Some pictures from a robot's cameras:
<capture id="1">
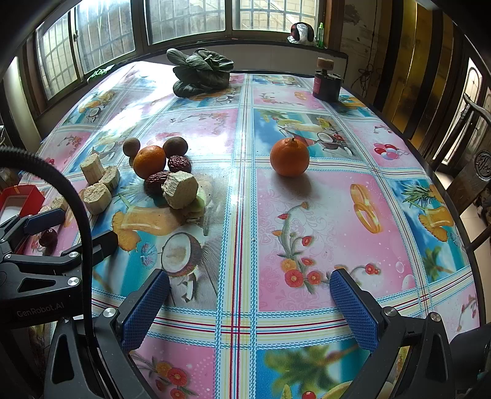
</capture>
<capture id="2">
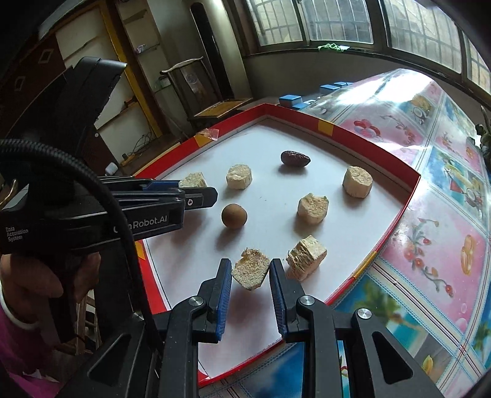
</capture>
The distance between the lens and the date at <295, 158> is 192 millimeters.
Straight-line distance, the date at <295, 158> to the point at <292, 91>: 1611 millimeters.
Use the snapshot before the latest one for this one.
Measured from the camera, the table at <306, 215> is 141 millimeters away.
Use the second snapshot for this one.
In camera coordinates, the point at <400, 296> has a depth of 100 millimeters.
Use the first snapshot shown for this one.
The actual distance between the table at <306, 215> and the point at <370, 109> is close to 345 millimeters.
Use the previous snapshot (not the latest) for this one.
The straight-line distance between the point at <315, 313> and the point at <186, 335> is 78 millimeters.
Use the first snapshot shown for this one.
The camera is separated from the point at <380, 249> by 121 millimeters.
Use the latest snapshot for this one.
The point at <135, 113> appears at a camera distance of 1422 millimeters.
